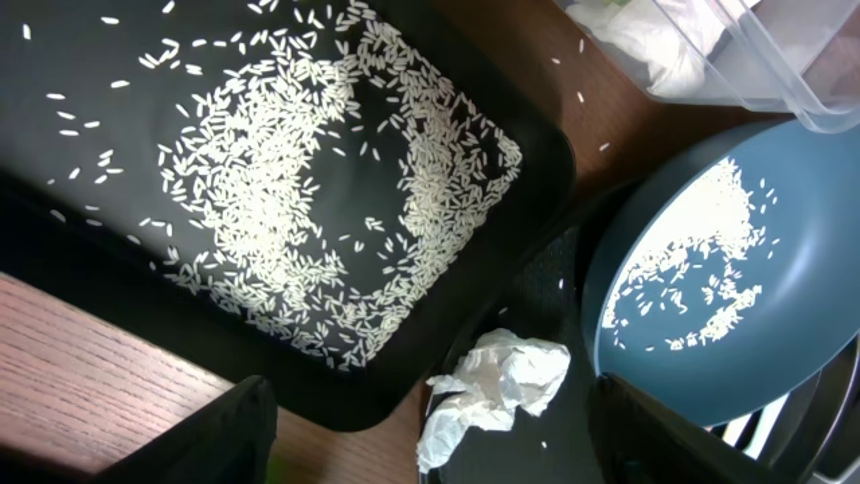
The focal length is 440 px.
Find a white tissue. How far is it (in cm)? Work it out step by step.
Location: (508, 374)
Opposite edges: (429, 417), (564, 348)
Size in the image = √((564 - 429)² + (417 - 348)²) = 152 px
True size ≈ 8.7 cm
Depth = focal length × true size / size in the image = 440 × 8.7 / 152 = 25.2 cm
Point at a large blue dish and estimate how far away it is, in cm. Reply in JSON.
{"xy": [715, 381], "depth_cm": 30.2}
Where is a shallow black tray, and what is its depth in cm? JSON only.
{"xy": [75, 261], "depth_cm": 19.4}
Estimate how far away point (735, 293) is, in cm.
29.9
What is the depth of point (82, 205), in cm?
19.7
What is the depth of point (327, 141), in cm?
21.5
